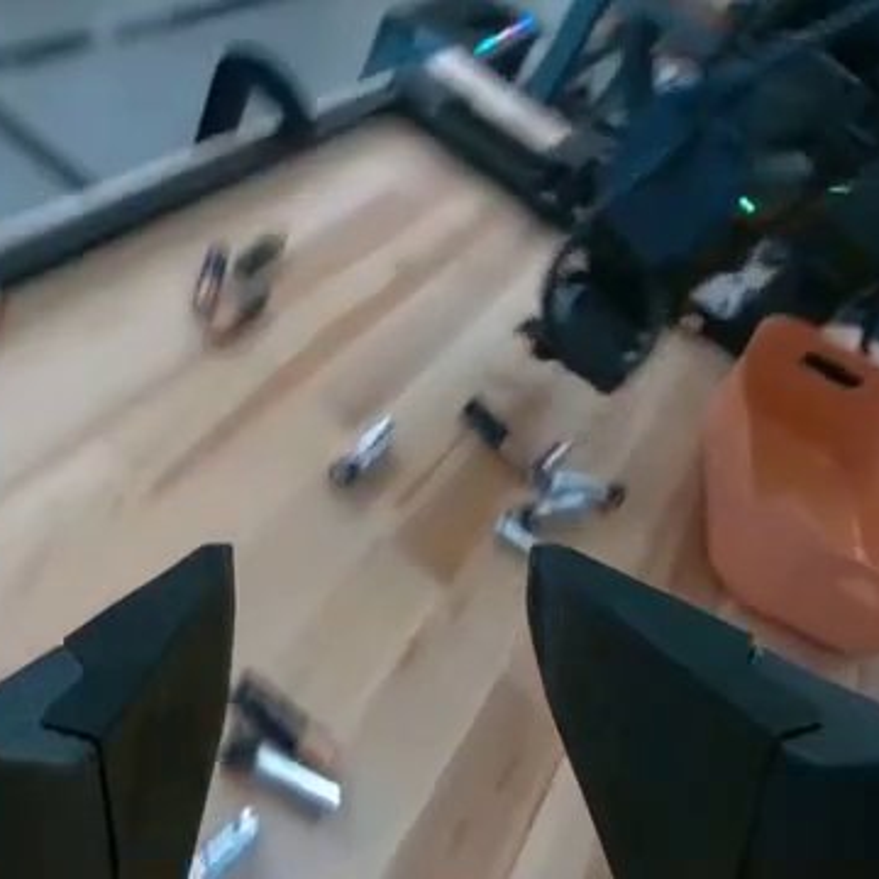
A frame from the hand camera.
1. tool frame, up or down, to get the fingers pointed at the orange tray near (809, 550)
Down.
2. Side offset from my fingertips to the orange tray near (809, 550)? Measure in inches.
Right: 9.7 in.
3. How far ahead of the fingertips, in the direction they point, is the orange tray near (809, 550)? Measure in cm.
About 27.6 cm.
